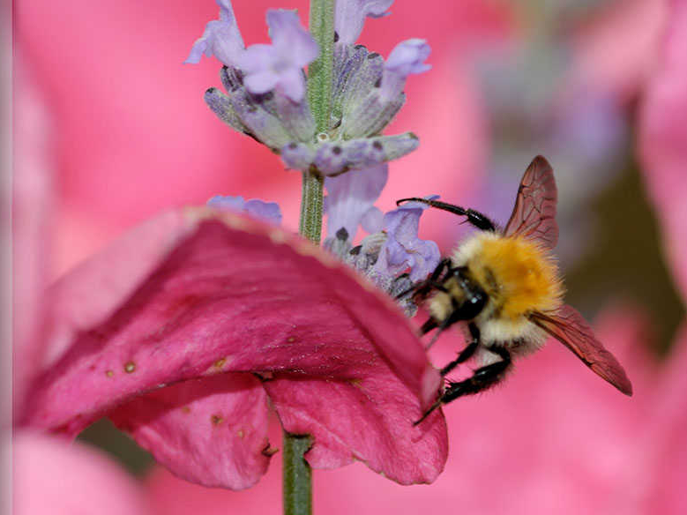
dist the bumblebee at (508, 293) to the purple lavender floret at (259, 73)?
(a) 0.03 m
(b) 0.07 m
(a)
